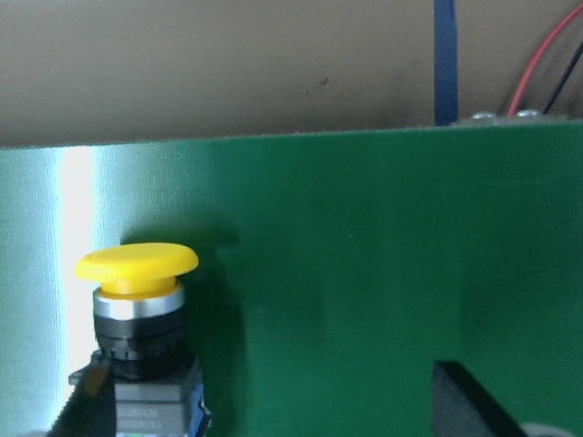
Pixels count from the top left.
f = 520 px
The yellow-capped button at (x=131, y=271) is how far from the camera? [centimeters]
Somewhere near 16.5 cm.
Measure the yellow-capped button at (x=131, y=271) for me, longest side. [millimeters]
Approximately 39 mm.
